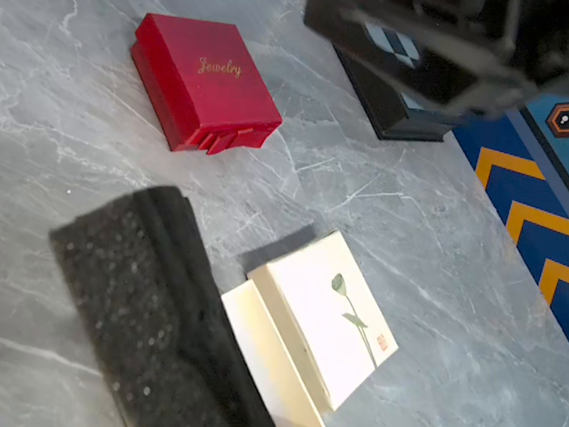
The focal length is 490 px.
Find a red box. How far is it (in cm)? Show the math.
Position in the image: (204, 84)
Endpoints: (178, 18), (231, 146)
Apparent size = √((231 − 178)² + (146 − 18)²) = 139 px
Real size ≈ 9.2 cm
Distance from the camera = focal length × real size / apparent size = 490 × 9.2 / 139 = 32.4 cm
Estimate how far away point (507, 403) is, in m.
0.44
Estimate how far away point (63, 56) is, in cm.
31.0
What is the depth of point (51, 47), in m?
0.31
